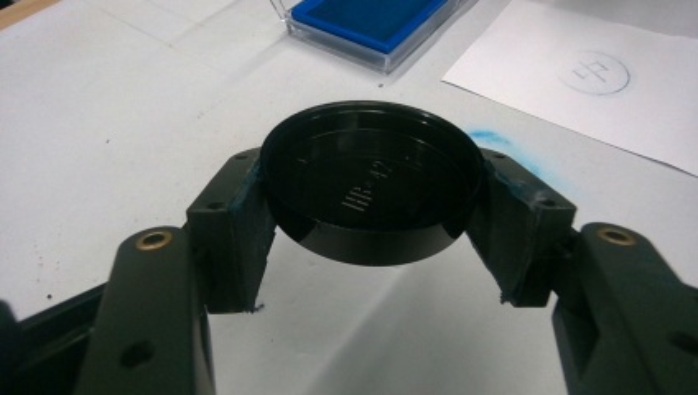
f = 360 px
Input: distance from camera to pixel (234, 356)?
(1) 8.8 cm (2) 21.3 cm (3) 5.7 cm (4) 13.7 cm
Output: 4
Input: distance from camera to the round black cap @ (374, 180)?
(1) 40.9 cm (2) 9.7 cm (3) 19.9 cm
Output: 2
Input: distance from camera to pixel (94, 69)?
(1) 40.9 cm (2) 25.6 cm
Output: 2
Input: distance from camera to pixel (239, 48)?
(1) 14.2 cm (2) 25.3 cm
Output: 2
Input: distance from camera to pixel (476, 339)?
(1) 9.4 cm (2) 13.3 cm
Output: 2
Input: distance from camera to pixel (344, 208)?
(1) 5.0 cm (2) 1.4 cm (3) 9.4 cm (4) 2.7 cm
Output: 3
